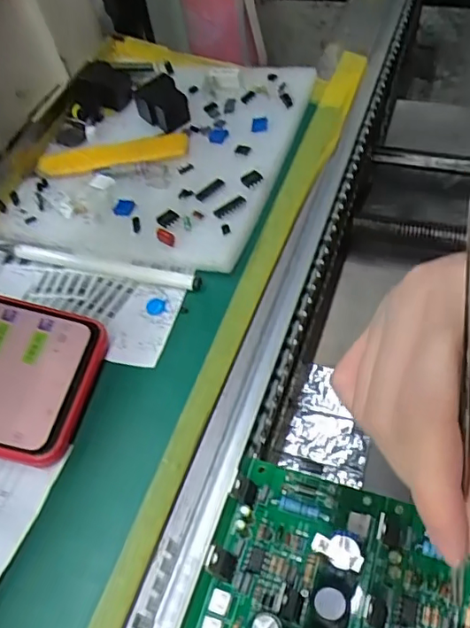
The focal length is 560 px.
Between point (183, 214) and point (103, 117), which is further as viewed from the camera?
point (103, 117)

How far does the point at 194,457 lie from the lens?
0.785 ft

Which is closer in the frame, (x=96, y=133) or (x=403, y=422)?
(x=403, y=422)

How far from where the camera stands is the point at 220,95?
1.274 ft

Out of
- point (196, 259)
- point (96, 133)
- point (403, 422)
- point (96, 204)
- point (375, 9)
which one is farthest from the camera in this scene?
point (375, 9)

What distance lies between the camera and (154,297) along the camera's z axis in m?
0.303

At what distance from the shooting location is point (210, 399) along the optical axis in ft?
0.833

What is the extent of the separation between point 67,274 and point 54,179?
0.245ft

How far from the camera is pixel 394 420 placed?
152mm

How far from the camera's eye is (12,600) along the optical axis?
0.715 ft

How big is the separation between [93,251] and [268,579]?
0.648 feet

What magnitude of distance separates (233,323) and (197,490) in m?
0.084

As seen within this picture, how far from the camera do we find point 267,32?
0.639 metres

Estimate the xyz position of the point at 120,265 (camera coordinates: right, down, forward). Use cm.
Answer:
(-6.4, -2.7, 31.3)

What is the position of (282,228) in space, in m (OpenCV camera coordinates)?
(0.027, -0.048, 0.316)

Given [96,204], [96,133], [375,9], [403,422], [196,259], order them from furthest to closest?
[375,9] > [96,133] > [96,204] > [196,259] > [403,422]

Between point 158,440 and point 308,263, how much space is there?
13.1cm

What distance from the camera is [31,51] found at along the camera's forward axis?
486 mm

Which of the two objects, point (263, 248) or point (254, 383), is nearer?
point (254, 383)

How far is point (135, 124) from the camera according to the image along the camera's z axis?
387 millimetres

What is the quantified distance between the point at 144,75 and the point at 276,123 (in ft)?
0.390

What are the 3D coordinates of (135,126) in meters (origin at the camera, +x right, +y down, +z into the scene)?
(-0.068, -0.129, 0.386)

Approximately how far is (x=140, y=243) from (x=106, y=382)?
8.3cm
